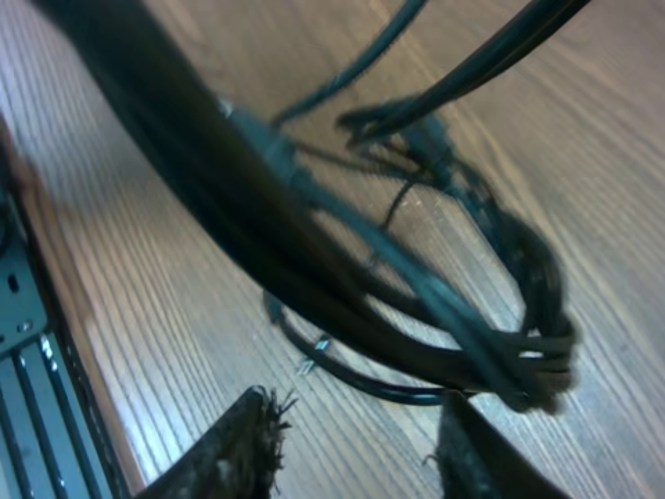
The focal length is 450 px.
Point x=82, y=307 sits 14 inches from the camera.
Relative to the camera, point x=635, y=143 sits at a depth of 14 inches.
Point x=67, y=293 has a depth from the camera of 15 inches.
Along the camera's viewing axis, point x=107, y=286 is 15 inches out.
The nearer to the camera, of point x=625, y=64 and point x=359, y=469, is point x=359, y=469.
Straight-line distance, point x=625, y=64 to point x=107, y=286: 19 inches.
